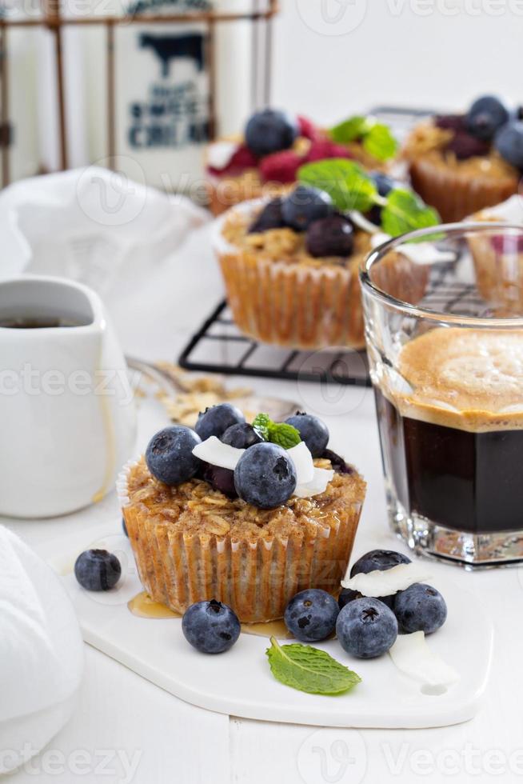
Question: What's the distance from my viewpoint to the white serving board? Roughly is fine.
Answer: 0.44 metres.

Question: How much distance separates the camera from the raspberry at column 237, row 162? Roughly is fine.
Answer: 0.77 metres.

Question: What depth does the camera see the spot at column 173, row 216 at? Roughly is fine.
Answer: 0.72 metres.

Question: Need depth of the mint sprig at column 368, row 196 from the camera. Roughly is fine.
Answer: 0.62 metres.

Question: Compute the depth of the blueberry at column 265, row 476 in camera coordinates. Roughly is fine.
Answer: 0.45 metres.

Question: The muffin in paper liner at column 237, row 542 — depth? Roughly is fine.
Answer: 0.45 metres.

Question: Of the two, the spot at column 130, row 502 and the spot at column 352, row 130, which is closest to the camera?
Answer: The spot at column 130, row 502.

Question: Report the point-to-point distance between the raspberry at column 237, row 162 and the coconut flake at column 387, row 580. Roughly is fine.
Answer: 0.35 metres.

